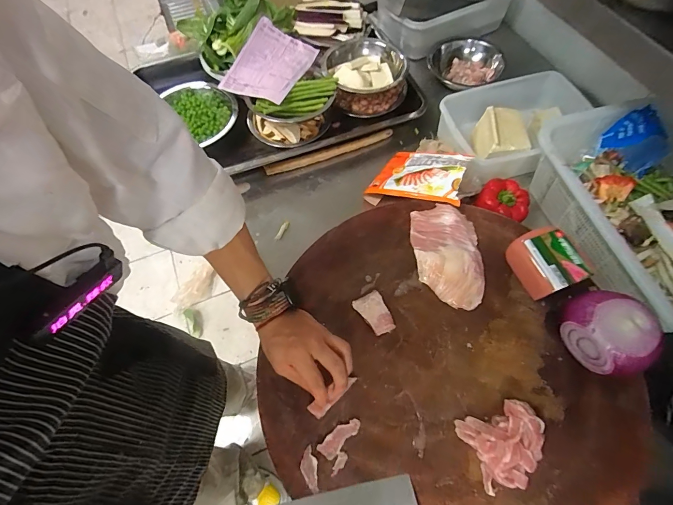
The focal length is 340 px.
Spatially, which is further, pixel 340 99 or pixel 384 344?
pixel 340 99

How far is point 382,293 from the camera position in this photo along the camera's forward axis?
49.8 cm

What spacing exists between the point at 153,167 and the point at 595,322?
20.06 inches

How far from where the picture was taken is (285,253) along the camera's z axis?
2.093 ft

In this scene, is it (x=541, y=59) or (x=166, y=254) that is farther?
(x=166, y=254)

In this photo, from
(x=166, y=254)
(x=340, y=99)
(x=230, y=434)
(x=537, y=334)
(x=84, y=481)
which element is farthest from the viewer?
(x=166, y=254)

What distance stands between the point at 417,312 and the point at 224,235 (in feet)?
0.915

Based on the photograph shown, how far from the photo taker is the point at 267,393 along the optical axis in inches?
17.30

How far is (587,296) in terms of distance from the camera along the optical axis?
1.396ft

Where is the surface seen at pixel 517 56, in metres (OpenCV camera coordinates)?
(0.480, -0.522, 0.911)

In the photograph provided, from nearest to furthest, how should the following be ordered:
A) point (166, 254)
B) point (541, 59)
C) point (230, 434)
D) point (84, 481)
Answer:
point (84, 481) < point (541, 59) < point (230, 434) < point (166, 254)

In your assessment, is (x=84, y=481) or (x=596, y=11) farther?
(x=596, y=11)

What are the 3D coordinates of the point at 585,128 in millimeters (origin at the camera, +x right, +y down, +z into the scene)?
(407, -203, 560)

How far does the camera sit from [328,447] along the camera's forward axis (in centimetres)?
41.1

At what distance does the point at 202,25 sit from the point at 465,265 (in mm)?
751

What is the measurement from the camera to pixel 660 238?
0.537m

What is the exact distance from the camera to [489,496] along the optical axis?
387 mm

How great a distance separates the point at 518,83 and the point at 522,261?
418mm

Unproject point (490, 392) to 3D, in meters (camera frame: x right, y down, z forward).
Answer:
(0.194, 0.177, 0.433)

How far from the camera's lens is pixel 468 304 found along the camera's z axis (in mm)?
475

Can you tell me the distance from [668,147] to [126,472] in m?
0.902

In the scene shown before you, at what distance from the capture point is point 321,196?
68.1 cm

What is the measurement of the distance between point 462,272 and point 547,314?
122 mm
